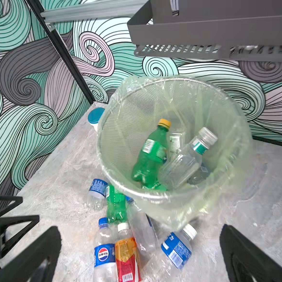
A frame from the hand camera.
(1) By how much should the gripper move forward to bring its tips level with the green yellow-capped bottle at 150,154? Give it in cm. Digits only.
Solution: 28.1
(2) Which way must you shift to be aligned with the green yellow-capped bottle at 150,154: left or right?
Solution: right
